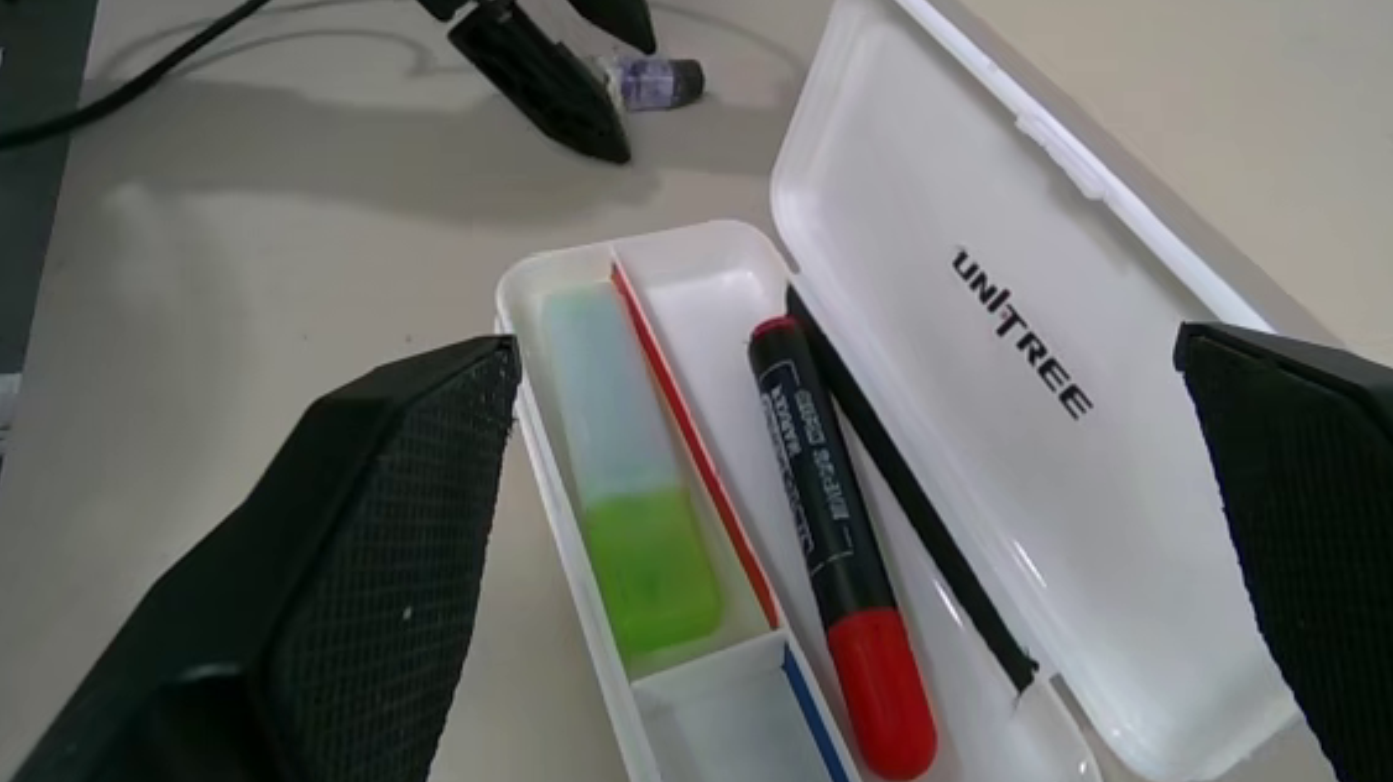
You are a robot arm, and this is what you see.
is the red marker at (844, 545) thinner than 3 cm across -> Yes
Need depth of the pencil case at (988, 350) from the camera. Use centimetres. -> 25 cm
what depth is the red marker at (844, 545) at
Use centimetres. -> 24 cm
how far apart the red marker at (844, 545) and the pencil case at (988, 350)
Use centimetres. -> 6 cm
